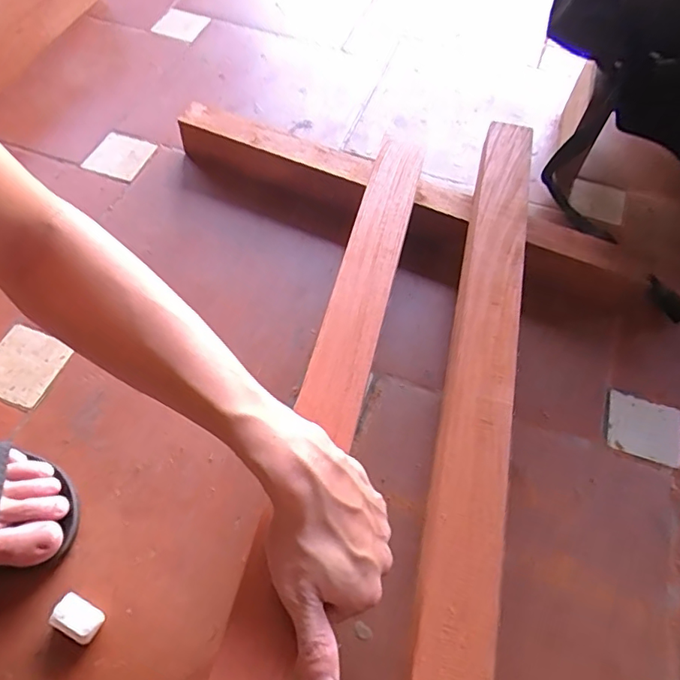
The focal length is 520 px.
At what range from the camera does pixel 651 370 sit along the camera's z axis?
543mm

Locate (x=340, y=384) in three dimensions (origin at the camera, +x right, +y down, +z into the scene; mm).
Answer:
(0, 36, 413)

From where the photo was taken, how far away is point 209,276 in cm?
57.5

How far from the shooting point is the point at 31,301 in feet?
1.069

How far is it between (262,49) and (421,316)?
1.574 ft

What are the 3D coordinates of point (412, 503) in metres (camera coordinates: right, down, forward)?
(0.065, 0.147, 0.465)

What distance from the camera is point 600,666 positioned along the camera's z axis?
1.357 feet

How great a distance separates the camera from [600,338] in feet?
1.837

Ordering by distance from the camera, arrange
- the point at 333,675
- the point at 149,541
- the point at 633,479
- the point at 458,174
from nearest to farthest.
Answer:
1. the point at 333,675
2. the point at 149,541
3. the point at 633,479
4. the point at 458,174

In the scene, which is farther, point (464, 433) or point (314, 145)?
point (314, 145)

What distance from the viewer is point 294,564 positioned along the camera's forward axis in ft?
1.027

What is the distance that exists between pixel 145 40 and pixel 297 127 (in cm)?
28.5

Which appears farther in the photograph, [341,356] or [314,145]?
[314,145]

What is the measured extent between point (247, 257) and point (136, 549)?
12.72 inches

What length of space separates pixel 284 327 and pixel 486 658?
0.344m

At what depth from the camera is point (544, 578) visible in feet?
1.449

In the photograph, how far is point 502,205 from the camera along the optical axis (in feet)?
1.702

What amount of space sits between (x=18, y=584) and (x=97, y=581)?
0.060 meters

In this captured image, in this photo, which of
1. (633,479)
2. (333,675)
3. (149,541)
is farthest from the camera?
(633,479)

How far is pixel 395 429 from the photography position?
505 mm

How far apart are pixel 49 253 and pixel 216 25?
660mm

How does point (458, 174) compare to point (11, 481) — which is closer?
point (11, 481)

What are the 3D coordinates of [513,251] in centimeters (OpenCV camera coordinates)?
(16.0, -8.1, 47.9)
